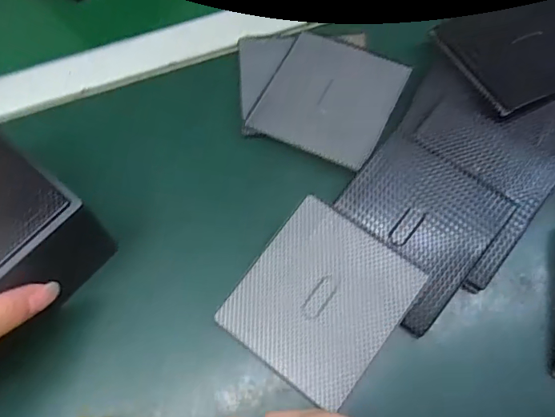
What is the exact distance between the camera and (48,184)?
0.885 ft

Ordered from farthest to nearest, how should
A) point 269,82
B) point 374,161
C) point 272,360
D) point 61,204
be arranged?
point 269,82, point 374,161, point 272,360, point 61,204

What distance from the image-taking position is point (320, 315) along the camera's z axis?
0.320m

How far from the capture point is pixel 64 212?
0.881ft

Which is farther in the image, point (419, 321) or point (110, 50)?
point (110, 50)

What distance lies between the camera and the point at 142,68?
1.329 ft

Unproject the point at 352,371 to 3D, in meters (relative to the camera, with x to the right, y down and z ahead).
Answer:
(0.048, 0.103, 0.308)

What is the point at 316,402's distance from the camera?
0.303m

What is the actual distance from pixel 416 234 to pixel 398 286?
0.038m

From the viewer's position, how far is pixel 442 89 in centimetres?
37.3

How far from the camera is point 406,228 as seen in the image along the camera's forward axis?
0.332 meters

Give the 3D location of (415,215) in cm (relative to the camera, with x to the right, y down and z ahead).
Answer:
(9.4, 0.5, 33.4)

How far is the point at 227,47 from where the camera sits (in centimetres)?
41.1

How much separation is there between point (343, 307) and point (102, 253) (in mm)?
172

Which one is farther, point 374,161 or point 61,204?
point 374,161

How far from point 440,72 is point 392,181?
10.8 centimetres

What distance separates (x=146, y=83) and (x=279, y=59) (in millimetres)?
112

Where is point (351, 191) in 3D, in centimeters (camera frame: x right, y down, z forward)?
(5.2, -1.2, 34.3)

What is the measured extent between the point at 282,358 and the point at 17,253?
170 millimetres

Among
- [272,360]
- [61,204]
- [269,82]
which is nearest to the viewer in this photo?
[61,204]

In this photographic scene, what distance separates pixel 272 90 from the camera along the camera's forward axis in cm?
38.9
